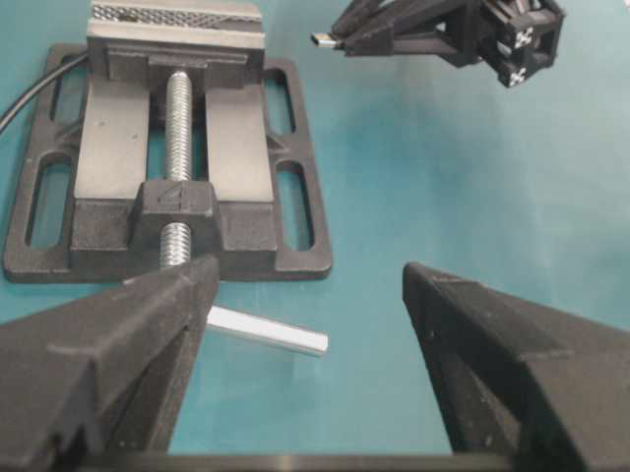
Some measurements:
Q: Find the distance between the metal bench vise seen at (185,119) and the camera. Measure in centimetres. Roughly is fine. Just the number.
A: 35
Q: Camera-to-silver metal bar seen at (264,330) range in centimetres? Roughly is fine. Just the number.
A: 28
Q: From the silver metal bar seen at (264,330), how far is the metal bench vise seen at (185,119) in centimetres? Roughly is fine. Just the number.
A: 13
